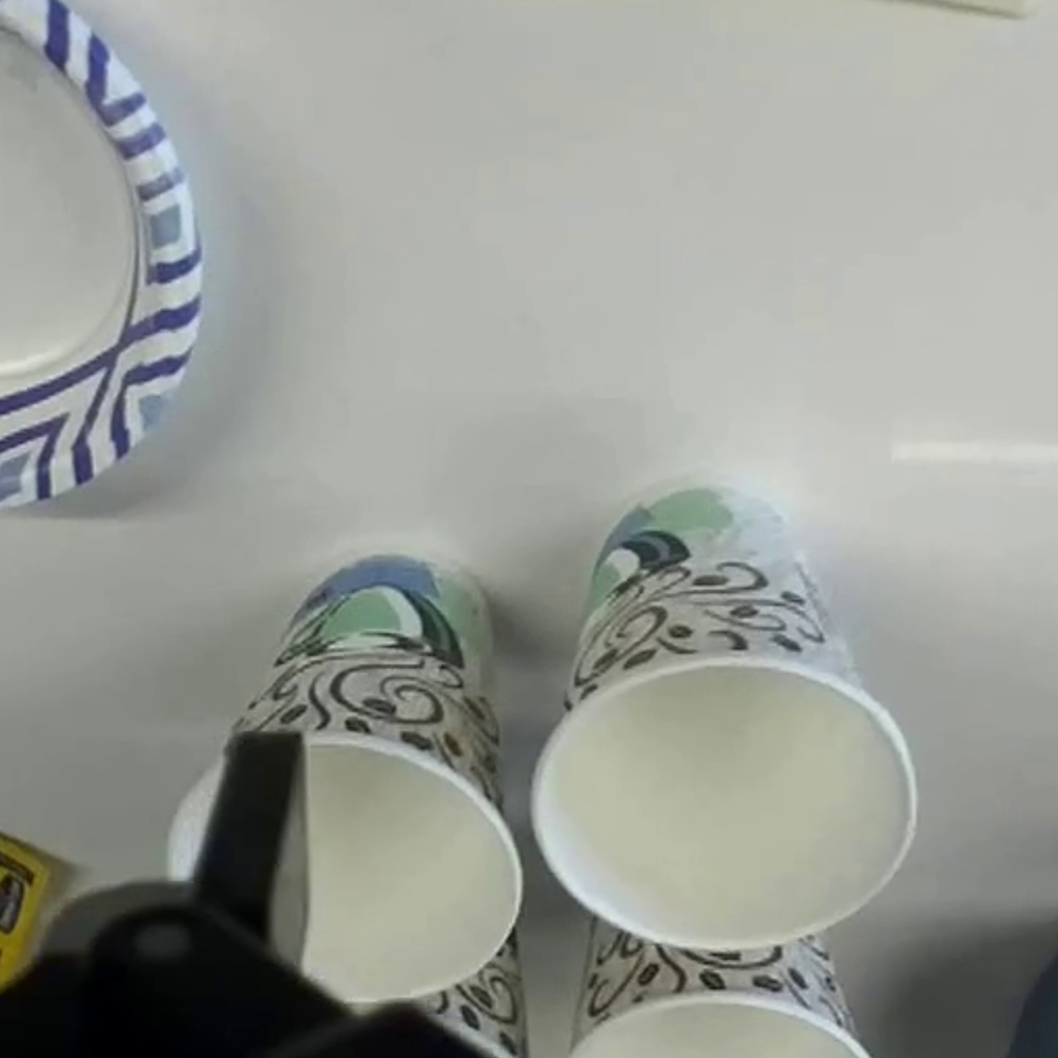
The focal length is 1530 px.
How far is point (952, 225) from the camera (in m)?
0.390
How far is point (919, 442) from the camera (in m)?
0.423
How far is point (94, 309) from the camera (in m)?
0.421
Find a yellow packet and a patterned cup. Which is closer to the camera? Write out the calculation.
Yellow packet: pixel (15, 879), depth ≈ 53.1 cm
Patterned cup: pixel (709, 1025), depth ≈ 39.2 cm
Depths: 39.2 < 53.1
Closer to the camera: patterned cup
